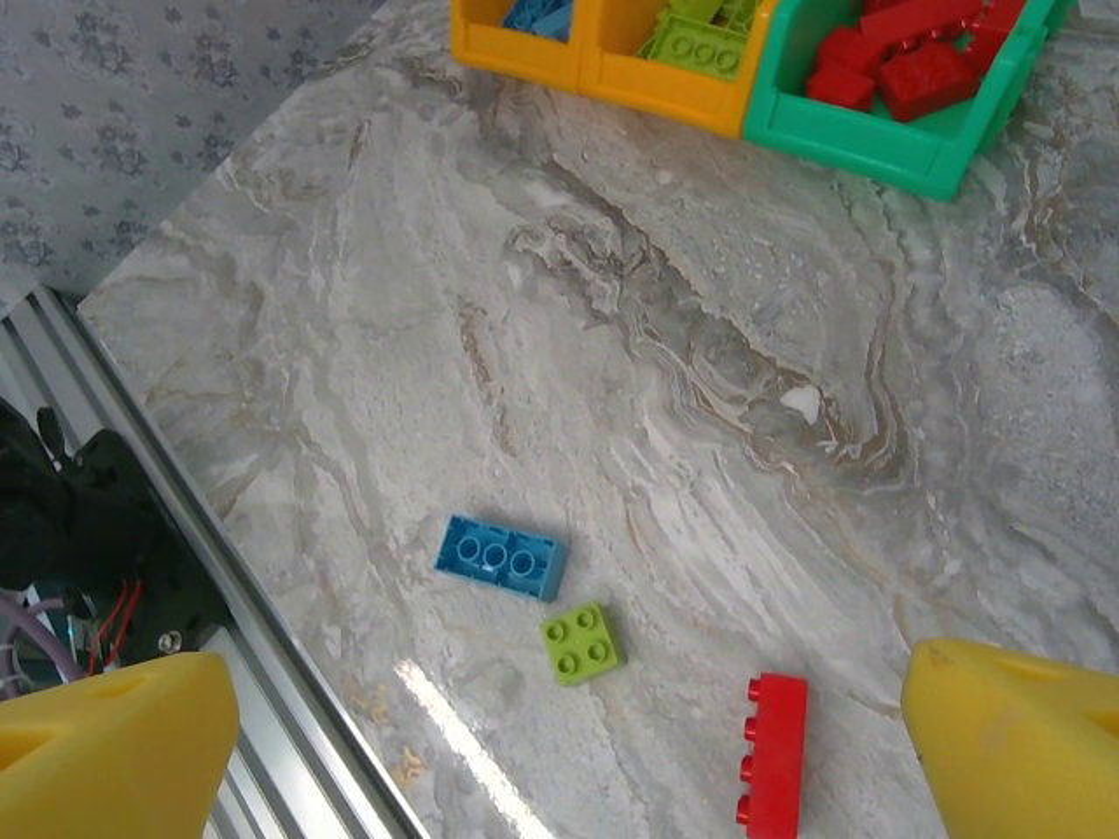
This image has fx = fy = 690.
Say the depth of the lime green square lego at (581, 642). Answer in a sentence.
The lime green square lego at (581, 642) appears at a camera distance of 33.0 cm.

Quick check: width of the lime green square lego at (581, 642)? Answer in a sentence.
Side to side, the width of the lime green square lego at (581, 642) is about 3.2 cm.

